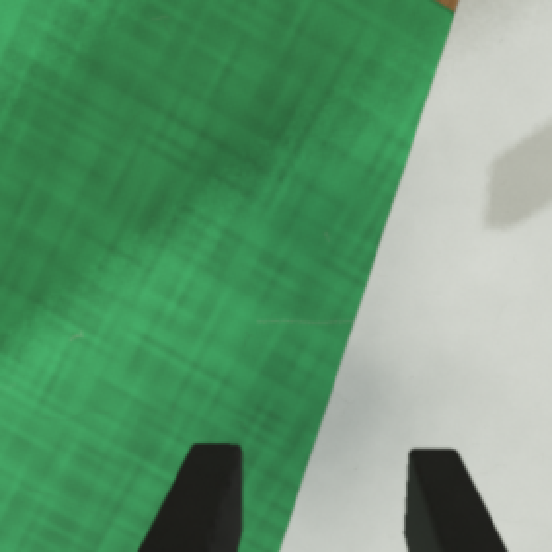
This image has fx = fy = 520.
- Would you say the spot at pixel column 332, row 406 sits under 80 mm away from the camera? True or false?
- false
- Please verify whether the lens is less than 130 mm from the spot at pixel column 414, row 418. True or false?
- false
- At what distance from the camera does the spot at pixel column 127, row 131 appear? Measure in mm. Tell me briefly.
- Looks like 185 mm.
- Along the viewing direction, how far away is the spot at pixel column 332, row 270? Measure in mm. Tell me briefly.
- 181 mm.
- At what distance from the camera does the spot at pixel column 137, row 365 appear? Measure in mm. Answer in a sentence.
- It's roughly 193 mm from the lens.
- distance the spot at pixel column 332, row 270 and the spot at pixel column 332, row 406
Measure in mm. Answer in a sentence.
- My estimate is 49 mm.
